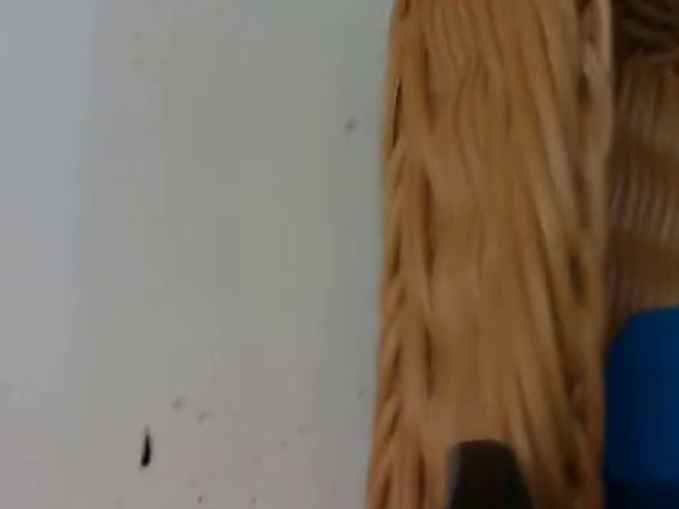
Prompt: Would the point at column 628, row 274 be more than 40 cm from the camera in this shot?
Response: No.

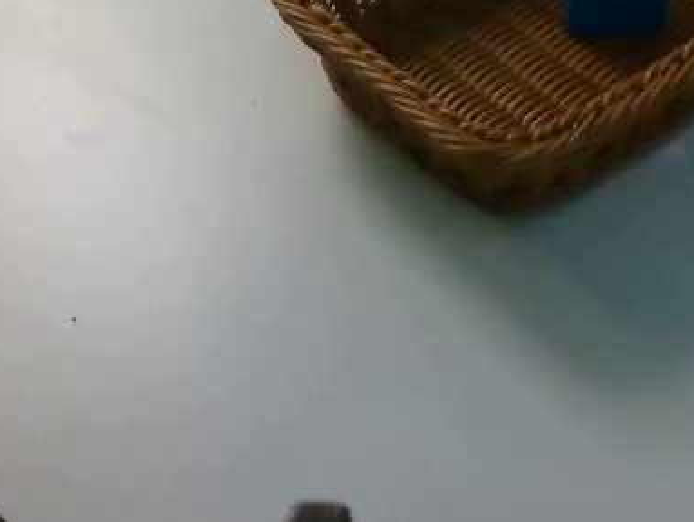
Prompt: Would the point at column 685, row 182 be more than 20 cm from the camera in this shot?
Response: Yes.

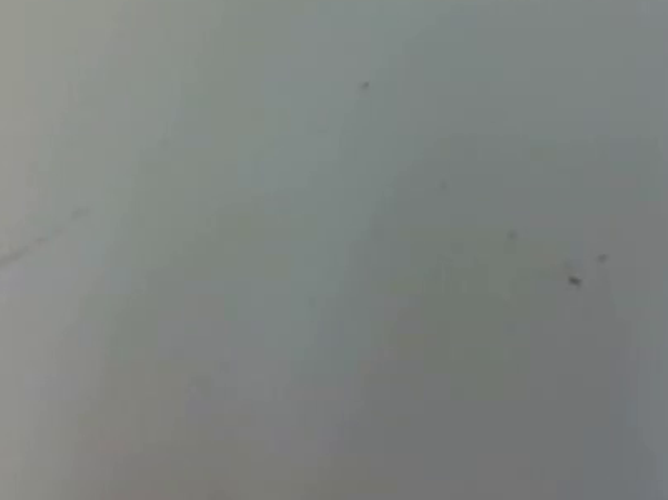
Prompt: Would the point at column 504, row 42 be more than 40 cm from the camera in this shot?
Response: No.

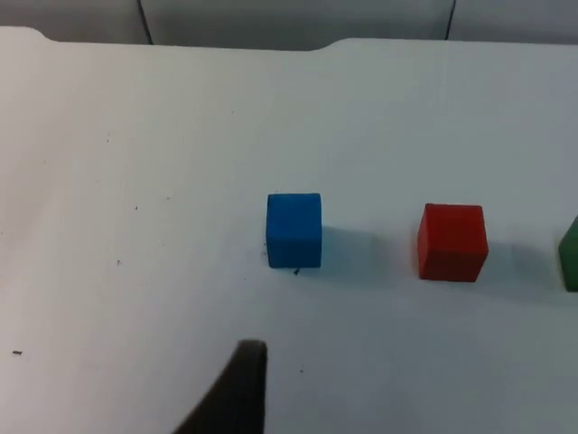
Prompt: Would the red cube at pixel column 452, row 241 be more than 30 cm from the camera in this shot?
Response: Yes.

